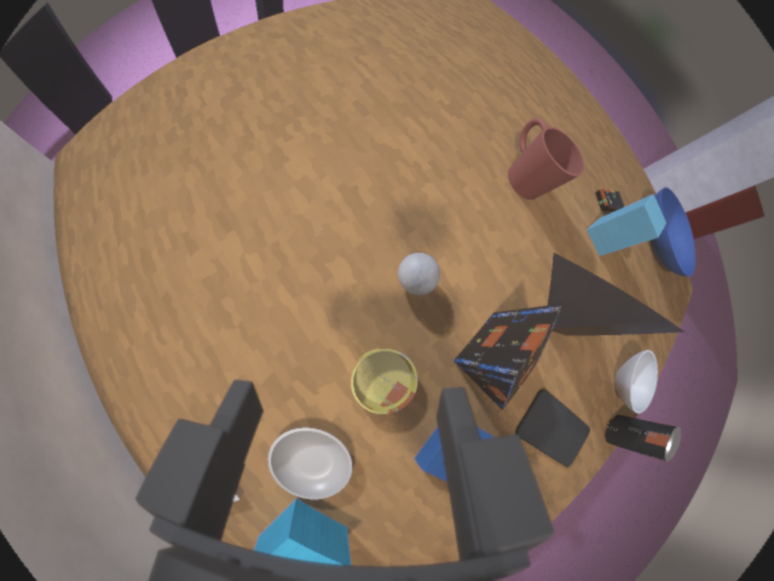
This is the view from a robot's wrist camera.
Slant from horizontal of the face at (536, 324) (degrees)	90 degrees
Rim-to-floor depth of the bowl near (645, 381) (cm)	4.8 centimetres
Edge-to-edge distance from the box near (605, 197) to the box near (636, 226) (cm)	1.8 centimetres
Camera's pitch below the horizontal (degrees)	77 degrees
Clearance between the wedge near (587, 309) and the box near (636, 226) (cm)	6.7 centimetres
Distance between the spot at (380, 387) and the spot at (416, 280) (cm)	11.5 centimetres
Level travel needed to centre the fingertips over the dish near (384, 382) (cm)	5.0 centimetres
